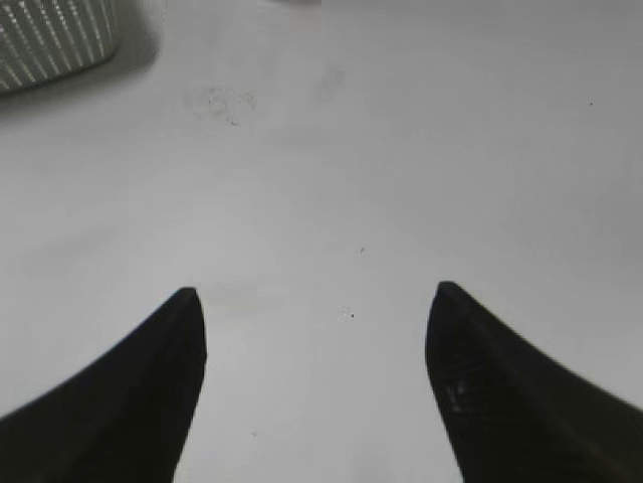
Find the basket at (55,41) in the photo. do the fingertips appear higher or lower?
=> In the photo, the fingertips appear lower than the basket at (55,41).
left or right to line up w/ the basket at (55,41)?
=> It's left for the basket at (55,41).
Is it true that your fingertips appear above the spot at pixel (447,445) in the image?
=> Yes.
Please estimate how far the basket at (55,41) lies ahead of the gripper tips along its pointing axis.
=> 33.3 centimeters ahead.
